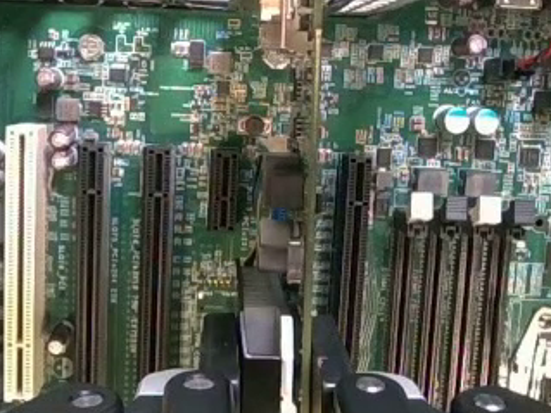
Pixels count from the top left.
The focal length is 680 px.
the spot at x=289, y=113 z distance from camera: 8.5 in.
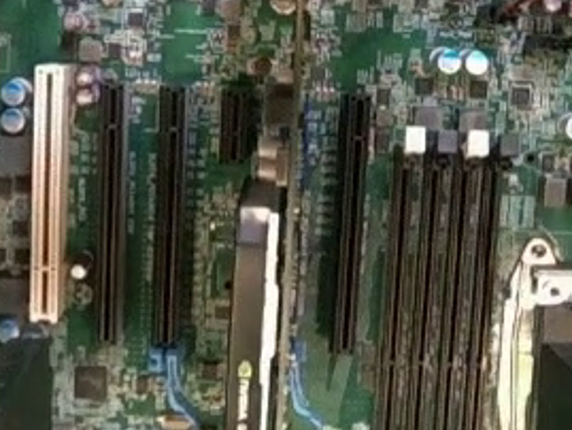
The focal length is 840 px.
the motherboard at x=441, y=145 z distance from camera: 10.8 in.
